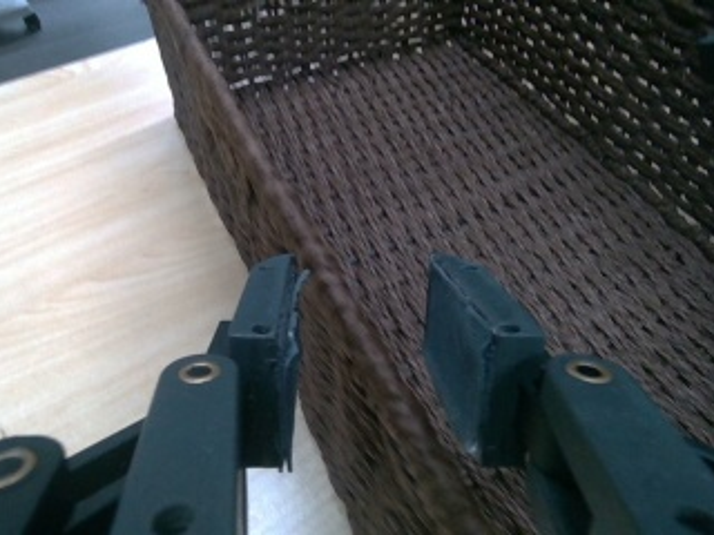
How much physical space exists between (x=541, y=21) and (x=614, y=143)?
10.3 centimetres

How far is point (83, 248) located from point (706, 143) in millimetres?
353

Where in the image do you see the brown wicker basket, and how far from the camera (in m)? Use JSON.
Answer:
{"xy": [532, 190], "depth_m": 0.311}

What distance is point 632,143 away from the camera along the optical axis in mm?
316

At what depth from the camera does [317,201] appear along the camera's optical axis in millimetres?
291

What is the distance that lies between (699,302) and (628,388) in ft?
0.807

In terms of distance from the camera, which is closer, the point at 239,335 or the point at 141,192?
the point at 239,335

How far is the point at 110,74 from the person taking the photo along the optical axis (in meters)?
0.384

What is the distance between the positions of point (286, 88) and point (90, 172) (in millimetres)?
152

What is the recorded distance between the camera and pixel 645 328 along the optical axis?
0.255 metres

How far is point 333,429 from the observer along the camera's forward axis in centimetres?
17.1

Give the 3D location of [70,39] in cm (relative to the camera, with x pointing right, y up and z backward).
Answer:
(-97.1, 77.6, -154.7)

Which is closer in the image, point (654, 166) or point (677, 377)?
point (677, 377)

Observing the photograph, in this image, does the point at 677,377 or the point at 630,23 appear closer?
the point at 677,377

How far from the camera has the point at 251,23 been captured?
322 millimetres

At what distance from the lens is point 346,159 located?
315 mm

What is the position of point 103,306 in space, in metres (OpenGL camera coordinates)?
(-0.133, -0.021, -0.243)

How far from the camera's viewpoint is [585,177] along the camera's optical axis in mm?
321
